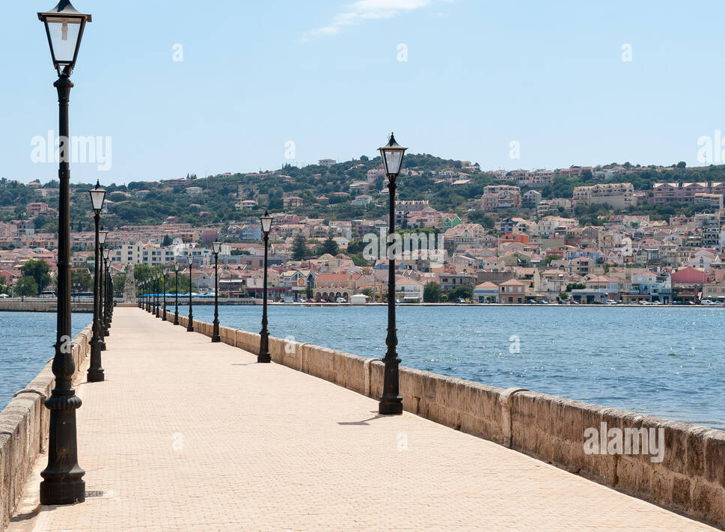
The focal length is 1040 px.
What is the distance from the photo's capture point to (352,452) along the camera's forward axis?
1225 centimetres

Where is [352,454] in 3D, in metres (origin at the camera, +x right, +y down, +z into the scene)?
(-0.11, 2.20, 12.07)

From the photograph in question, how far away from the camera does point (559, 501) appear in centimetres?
915

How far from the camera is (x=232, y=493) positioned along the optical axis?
31.4ft

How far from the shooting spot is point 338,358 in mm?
22790

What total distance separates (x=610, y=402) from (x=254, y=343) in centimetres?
1346

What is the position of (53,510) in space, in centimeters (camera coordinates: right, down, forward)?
(-263, 208, 891)

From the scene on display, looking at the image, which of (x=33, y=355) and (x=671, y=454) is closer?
(x=671, y=454)

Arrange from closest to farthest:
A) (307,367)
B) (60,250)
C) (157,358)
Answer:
(60,250) → (307,367) → (157,358)

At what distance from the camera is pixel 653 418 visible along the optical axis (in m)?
9.54

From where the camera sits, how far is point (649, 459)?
9.31 m

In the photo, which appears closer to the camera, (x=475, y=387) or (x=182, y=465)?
(x=182, y=465)

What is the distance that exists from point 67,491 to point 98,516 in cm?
77

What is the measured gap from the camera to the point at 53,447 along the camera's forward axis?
9317 mm

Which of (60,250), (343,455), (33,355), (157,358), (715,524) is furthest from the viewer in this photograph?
(33,355)

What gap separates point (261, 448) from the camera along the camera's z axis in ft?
41.3

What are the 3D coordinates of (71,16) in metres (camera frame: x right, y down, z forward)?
(-2.60, -2.22, 9.41)

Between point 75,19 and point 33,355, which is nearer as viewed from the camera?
point 75,19

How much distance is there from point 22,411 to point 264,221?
2042cm

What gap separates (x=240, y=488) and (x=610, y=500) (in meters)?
3.44

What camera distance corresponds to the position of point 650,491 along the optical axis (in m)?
9.26

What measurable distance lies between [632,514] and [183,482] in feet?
14.1

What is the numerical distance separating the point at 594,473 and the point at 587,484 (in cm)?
40
